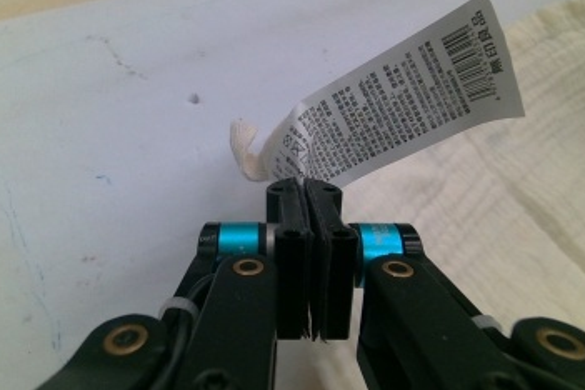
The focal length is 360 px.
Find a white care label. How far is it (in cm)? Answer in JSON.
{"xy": [435, 89], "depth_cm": 9.9}
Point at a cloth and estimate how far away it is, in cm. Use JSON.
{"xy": [504, 195], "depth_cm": 17.5}
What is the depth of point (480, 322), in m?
0.063
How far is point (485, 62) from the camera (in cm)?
9.1
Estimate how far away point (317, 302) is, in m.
0.085
